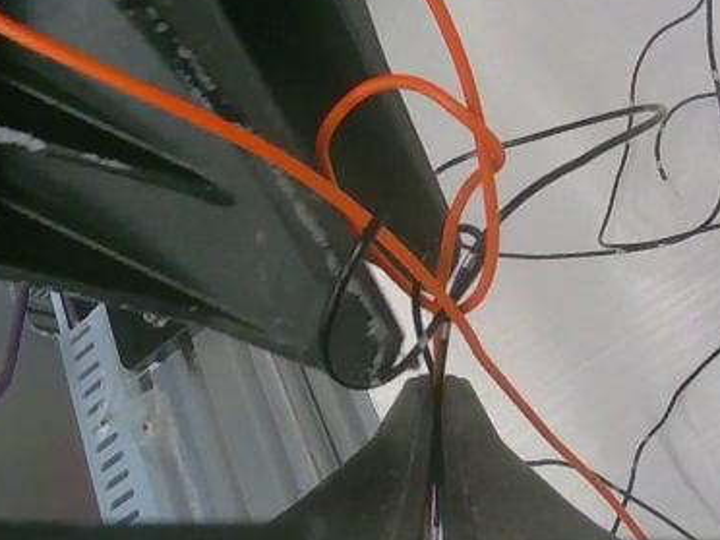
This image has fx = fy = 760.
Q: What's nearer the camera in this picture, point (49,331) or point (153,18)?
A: Point (153,18)
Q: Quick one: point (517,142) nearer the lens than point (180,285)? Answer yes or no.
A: No
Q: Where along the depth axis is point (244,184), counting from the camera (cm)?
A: Approx. 11.6 cm
